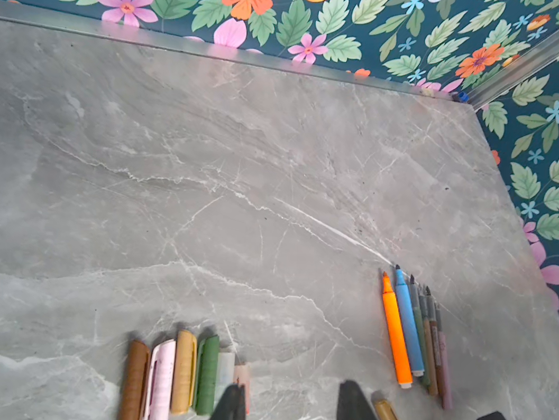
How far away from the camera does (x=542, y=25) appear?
0.610m

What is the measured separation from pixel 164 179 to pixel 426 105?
0.516 m

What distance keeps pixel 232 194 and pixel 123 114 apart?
0.426 ft

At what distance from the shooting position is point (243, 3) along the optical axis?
0.422m

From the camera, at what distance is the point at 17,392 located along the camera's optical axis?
25.2 cm

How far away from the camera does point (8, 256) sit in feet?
0.899

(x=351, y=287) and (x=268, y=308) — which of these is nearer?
(x=268, y=308)

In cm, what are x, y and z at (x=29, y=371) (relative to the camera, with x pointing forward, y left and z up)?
(25.9, 17.4, -10.5)

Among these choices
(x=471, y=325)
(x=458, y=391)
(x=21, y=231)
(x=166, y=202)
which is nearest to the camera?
(x=21, y=231)

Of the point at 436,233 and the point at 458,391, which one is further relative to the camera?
the point at 436,233

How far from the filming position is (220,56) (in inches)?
17.75

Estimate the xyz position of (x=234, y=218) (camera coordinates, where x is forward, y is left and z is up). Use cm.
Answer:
(37.5, 4.7, -0.8)

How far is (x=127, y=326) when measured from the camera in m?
0.297

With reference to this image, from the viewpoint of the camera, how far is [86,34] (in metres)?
0.366

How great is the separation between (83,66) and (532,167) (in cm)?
80.1

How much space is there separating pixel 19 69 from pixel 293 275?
313mm

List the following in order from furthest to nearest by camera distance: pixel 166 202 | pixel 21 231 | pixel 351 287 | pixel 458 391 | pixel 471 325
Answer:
pixel 471 325, pixel 458 391, pixel 351 287, pixel 166 202, pixel 21 231

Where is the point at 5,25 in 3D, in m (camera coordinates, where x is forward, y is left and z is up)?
(0.330, 0.248, 0.157)

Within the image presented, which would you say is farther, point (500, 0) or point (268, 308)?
point (500, 0)

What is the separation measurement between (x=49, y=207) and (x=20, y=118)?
3.09 inches

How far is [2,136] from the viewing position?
29.8 cm

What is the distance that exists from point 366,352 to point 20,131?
39.2cm

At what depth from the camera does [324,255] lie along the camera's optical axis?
16.43 inches
